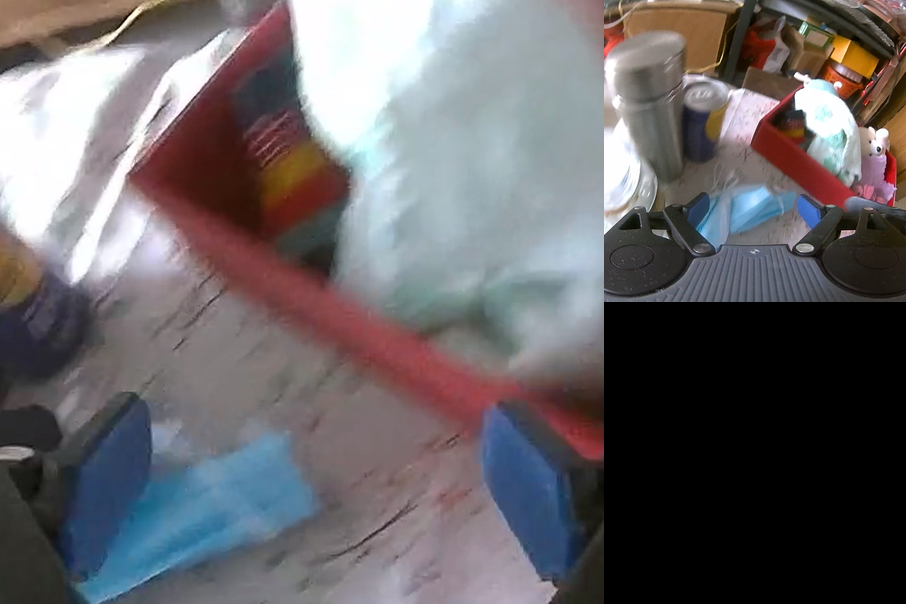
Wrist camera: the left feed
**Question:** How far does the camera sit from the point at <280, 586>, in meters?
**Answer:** 0.279 m.

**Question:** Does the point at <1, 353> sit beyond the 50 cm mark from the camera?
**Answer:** Nope.

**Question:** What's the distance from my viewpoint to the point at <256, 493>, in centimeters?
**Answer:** 27.1 cm.

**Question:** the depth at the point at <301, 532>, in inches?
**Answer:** 11.2 in.

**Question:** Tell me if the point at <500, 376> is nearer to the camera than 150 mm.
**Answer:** Nope.

